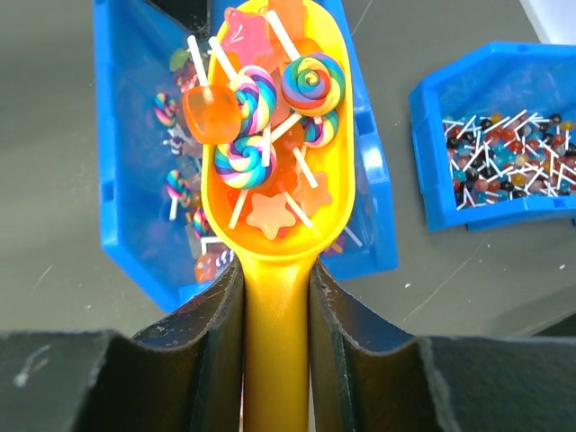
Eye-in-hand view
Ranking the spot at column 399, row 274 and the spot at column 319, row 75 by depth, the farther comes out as the spot at column 399, row 274.
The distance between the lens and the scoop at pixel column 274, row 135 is 138 millimeters.
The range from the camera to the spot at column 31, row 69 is 361 millimeters.
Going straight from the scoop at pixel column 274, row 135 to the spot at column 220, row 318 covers 78 millimeters.
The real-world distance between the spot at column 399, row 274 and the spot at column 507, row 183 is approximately 164 millimeters.
